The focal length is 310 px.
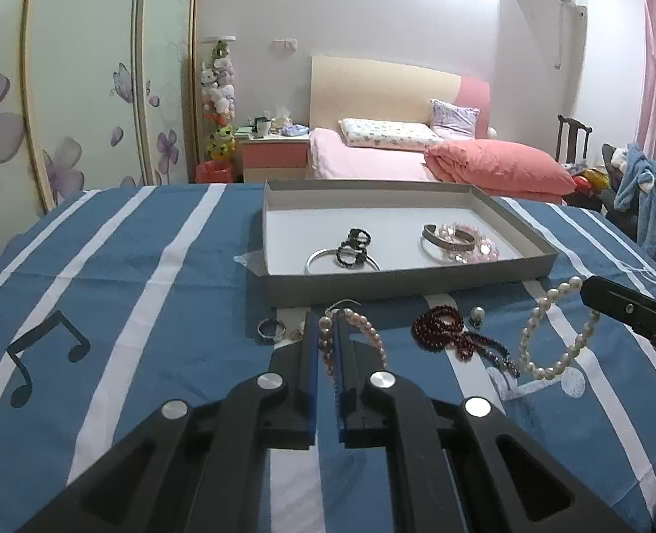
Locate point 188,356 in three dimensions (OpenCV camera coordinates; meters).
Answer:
(-0.101, 0.067, 0.203)

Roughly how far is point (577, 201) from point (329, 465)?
2.560 metres

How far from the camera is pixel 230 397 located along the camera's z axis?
0.072 metres

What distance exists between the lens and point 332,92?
76.88 inches

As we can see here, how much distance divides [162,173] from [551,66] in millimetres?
3414

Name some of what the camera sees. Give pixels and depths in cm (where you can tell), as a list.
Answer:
- grey cardboard tray (405, 281): 25.7 cm
- pink bead bracelet (486, 250)
- silver ring (271, 329)
- dark red bead strand (452, 331)
- small pink pearl bracelet (366, 329)
- silver cuff (449, 236): 34.2 cm

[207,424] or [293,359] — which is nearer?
[207,424]

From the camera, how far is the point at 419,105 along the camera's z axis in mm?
2033

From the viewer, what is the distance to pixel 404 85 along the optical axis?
1951mm

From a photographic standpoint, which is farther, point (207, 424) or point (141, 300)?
point (141, 300)

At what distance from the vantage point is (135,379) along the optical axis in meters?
0.178

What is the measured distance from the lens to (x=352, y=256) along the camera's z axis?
316 millimetres

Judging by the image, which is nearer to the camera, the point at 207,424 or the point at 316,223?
the point at 207,424

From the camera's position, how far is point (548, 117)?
2.174 meters

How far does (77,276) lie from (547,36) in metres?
3.479

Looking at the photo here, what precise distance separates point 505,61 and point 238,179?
245.3 centimetres

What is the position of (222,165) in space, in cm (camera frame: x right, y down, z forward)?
(-72.9, -69.0, 195.7)

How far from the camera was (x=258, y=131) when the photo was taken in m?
1.912
